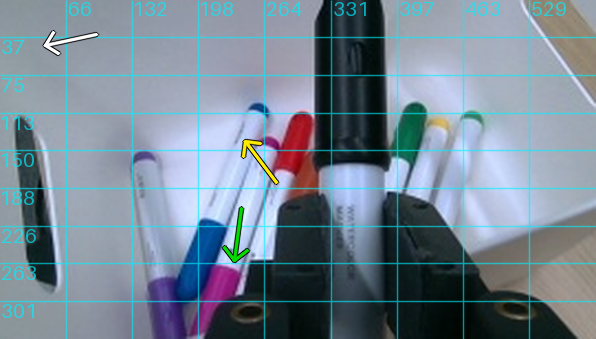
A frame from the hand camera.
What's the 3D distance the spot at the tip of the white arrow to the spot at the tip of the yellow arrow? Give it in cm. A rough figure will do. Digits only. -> 12
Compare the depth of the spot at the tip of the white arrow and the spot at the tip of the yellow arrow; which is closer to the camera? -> spot at the tip of the white arrow
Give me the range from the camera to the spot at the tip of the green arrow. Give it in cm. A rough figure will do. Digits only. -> 27
